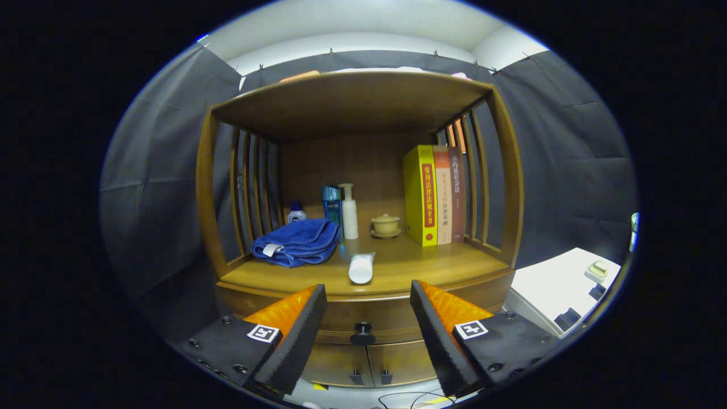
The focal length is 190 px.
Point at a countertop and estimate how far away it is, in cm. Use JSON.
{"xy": [431, 264], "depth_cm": 34.6}
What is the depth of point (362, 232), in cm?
63.7
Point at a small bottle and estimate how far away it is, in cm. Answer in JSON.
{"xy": [296, 213], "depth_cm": 57.3}
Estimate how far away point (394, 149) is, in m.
0.602
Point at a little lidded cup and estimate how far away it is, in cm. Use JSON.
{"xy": [385, 225], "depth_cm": 55.6}
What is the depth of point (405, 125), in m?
0.524
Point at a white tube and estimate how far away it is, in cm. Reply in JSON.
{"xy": [361, 268], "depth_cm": 28.8}
